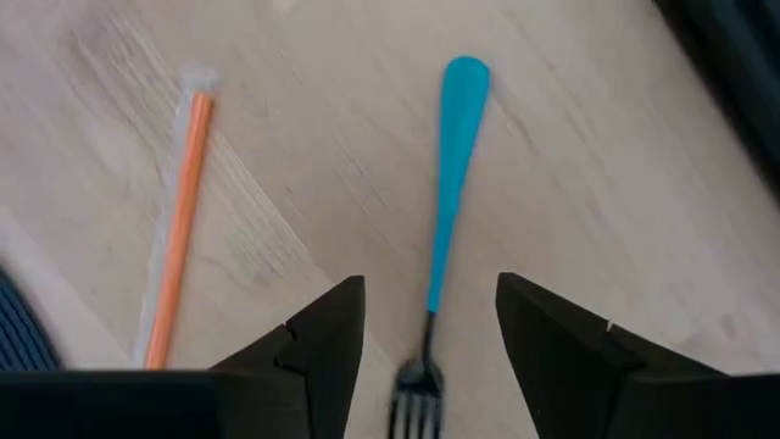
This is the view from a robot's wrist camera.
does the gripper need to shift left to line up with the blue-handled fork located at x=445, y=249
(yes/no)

No.

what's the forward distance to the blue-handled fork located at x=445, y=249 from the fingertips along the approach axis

Around 0.044 m.

